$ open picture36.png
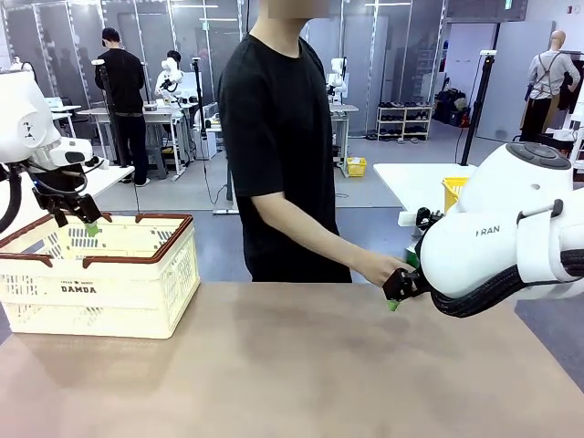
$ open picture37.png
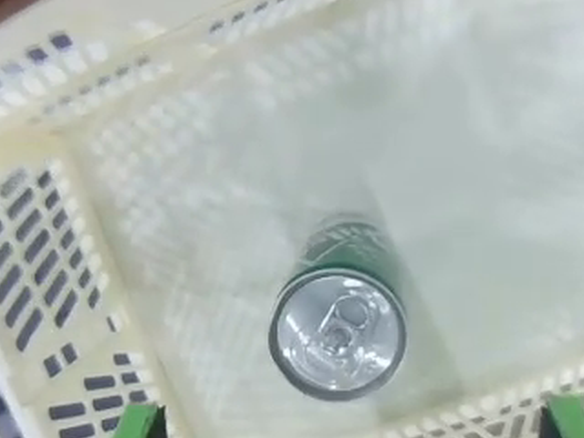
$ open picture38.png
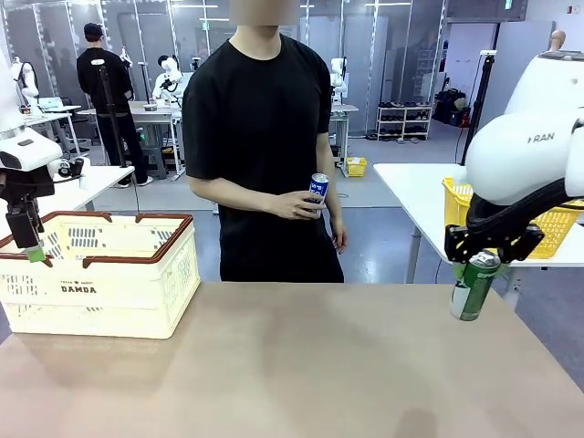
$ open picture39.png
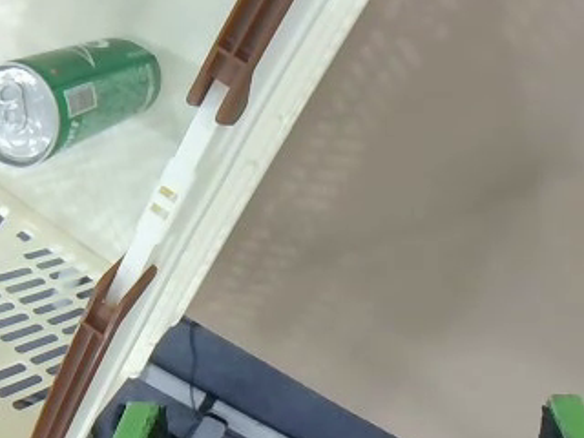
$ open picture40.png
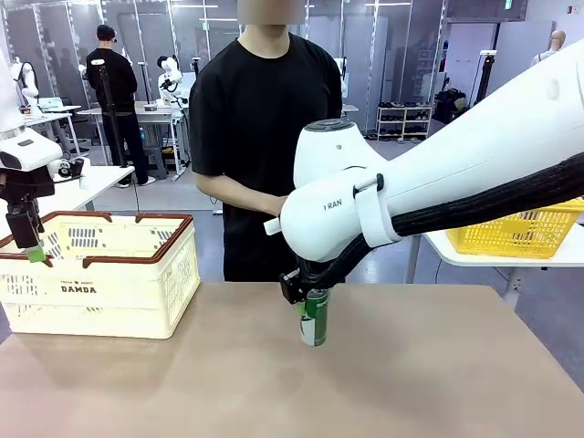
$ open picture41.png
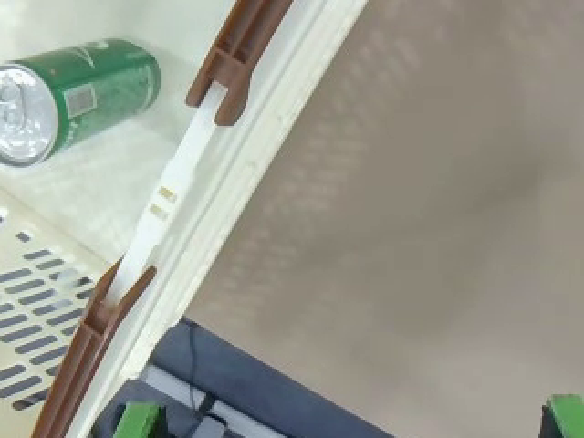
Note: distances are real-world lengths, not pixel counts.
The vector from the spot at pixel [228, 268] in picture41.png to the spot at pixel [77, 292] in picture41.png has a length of 10.6cm.
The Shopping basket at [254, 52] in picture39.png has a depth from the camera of 18.7cm.
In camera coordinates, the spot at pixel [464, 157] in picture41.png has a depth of 38.4cm.
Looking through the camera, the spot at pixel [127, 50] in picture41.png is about 37.8cm away.
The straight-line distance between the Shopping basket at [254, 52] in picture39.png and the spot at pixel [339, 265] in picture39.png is 25.6cm.
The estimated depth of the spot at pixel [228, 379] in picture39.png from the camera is 163.1cm.
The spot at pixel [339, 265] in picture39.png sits 42.7cm from the camera.
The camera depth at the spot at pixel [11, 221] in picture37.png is 30.6cm.
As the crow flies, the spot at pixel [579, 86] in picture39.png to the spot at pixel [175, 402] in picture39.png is 146.6cm.
